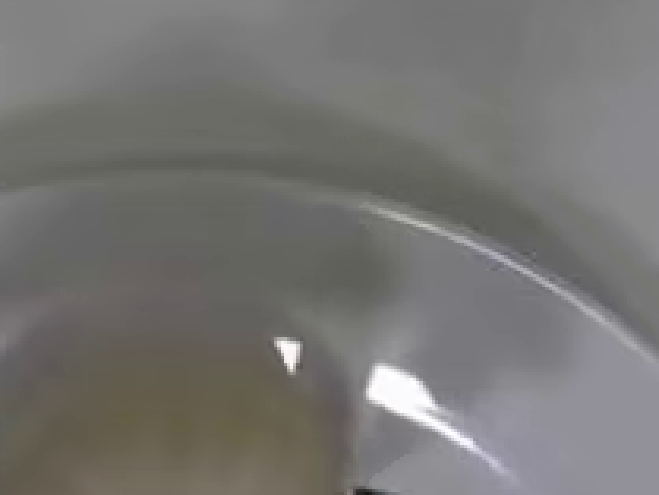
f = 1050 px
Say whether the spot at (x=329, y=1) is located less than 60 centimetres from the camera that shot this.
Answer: yes
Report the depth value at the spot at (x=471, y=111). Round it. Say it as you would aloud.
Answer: twenty-six centimetres
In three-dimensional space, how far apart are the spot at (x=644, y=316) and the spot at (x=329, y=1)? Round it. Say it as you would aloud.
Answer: eleven centimetres
